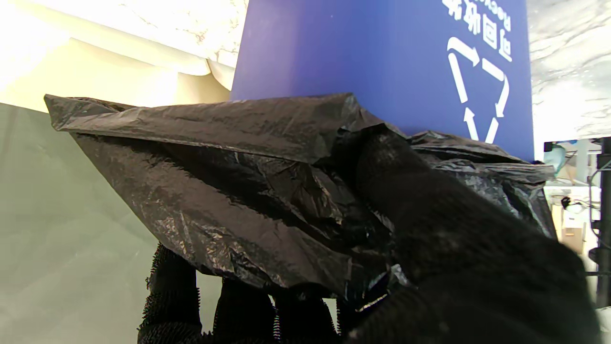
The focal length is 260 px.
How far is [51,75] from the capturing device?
1.428 feet

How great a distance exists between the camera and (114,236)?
1.581ft

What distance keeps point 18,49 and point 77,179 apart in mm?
222

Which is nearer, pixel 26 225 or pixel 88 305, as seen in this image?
pixel 26 225

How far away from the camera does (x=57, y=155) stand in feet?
1.430

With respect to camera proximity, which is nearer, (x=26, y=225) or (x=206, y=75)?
(x=26, y=225)

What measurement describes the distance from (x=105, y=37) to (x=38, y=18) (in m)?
0.091

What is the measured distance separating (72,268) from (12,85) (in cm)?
31.2

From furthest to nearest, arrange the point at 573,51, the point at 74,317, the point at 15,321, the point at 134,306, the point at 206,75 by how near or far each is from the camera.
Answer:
the point at 206,75
the point at 134,306
the point at 74,317
the point at 15,321
the point at 573,51

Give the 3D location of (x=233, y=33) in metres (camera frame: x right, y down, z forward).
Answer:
(-0.093, -0.199, 0.364)

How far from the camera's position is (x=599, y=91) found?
425mm

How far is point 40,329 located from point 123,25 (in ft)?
1.642

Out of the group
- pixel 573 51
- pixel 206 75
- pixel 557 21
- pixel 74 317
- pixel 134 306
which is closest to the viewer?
pixel 557 21

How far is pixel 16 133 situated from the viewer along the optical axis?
409 millimetres

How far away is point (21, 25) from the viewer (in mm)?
408

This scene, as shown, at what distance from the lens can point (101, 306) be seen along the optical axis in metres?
0.472

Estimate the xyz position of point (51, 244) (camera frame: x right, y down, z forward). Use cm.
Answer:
(-41.3, 11.5, 42.8)

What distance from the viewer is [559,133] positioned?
65.7cm

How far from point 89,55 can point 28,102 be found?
127mm

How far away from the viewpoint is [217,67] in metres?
0.593

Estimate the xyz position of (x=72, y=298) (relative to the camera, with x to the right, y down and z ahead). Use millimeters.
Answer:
(-392, 212, 444)

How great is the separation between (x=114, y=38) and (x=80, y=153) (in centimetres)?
21.7
